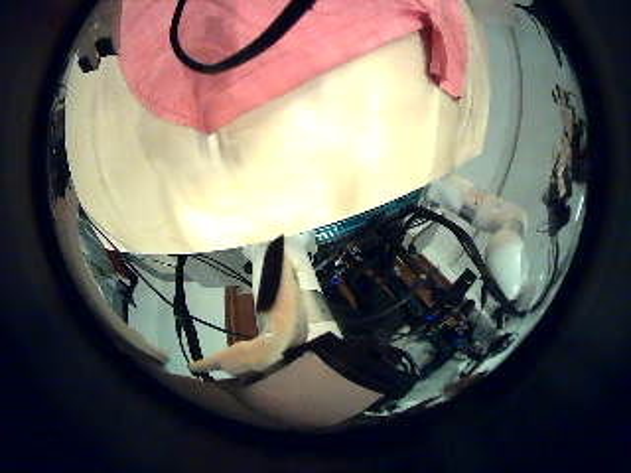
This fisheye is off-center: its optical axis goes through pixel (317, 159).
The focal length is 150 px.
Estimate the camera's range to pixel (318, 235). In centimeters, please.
28.8 centimeters

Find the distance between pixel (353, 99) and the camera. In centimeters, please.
15.7 centimeters

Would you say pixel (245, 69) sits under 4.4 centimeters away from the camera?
no

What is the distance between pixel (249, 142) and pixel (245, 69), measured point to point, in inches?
2.7 inches

